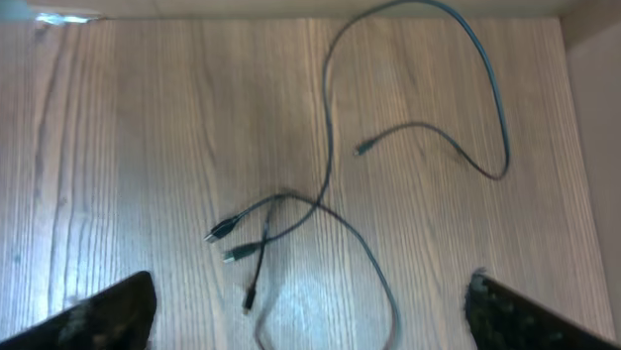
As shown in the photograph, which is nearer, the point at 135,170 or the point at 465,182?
the point at 135,170

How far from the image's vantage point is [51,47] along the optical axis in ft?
1.338

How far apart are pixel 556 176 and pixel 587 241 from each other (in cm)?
10.5

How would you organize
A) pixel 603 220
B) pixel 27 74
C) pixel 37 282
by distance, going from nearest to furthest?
1. pixel 37 282
2. pixel 27 74
3. pixel 603 220

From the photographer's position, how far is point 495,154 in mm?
467

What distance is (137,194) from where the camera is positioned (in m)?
0.399

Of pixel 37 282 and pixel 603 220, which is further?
pixel 603 220

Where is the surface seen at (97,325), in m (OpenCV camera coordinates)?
(-0.048, 0.034, 0.072)

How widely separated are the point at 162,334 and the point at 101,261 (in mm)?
115

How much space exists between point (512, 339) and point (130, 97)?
1.507 ft

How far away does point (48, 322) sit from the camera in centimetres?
6.3

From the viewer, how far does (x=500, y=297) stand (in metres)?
0.079

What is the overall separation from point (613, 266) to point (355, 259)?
37.7cm

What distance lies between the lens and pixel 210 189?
410mm

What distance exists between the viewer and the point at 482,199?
455 millimetres

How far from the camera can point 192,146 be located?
414 mm

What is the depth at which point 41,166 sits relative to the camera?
389 millimetres

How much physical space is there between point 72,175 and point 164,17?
0.775ft

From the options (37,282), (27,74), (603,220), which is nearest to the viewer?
(37,282)

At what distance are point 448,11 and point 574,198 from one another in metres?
0.340

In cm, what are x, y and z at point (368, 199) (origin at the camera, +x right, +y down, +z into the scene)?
(7.9, 3.3, 43.4)

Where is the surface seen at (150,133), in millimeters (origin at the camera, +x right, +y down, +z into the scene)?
(-204, -53, 410)

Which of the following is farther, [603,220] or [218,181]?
[603,220]
